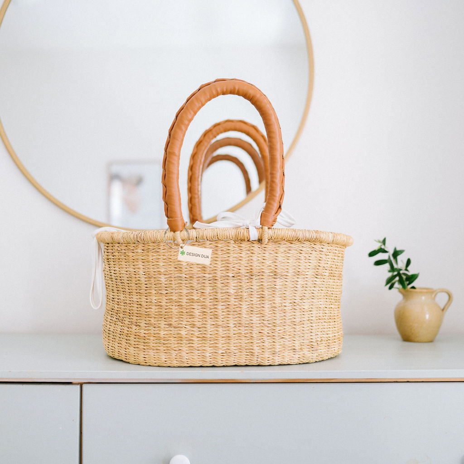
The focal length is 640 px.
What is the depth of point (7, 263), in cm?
144.9
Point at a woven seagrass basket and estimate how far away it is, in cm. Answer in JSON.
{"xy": [235, 278], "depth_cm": 102.4}
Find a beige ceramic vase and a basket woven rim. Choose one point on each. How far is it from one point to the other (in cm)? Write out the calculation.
Beige ceramic vase: at (420, 313), depth ≈ 127.8 cm
Basket woven rim: at (224, 236), depth ≈ 101.2 cm
Difference in the image plane ≈ 41.8 cm
Depth difference = 127.8 - 101.2 = 26.6 cm
Total distance = √(difference in the image plane² + depth difference²) = √(41.8² + 26.6²) = 49.5 cm
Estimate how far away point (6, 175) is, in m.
1.458
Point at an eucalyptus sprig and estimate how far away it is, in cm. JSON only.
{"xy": [394, 267], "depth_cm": 136.9}
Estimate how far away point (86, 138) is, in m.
1.438
